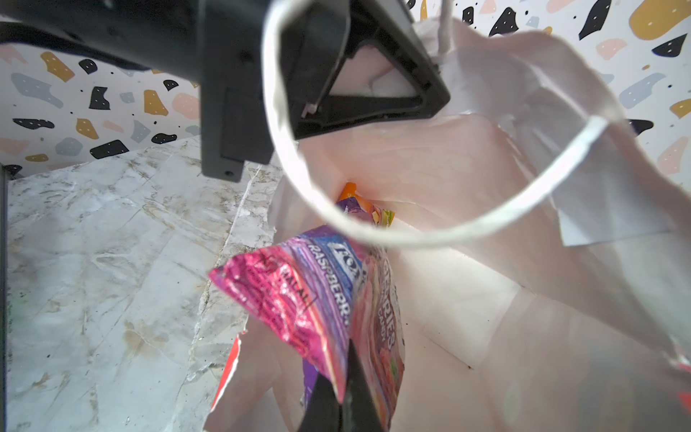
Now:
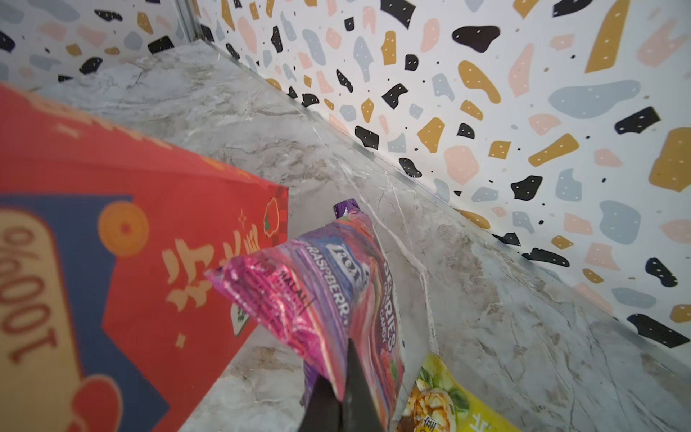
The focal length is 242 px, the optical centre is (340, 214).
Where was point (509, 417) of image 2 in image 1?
out of view
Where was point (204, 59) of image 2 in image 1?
hidden
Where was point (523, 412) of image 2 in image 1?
out of view
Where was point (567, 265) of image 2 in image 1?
out of view
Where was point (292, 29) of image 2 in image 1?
hidden
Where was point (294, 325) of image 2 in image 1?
moved
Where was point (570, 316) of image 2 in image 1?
out of view
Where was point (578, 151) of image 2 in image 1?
out of view
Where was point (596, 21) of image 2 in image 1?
out of view
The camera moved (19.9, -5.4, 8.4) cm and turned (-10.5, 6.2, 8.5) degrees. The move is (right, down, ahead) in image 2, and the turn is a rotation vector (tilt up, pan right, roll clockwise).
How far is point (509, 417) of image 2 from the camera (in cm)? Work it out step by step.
Same point in image 1: out of view, so can't triangulate
Estimated depth ≈ 25.9 cm
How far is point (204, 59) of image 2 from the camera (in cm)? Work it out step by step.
Same point in image 1: hidden, so can't triangulate
Estimated depth ≈ 54.6 cm
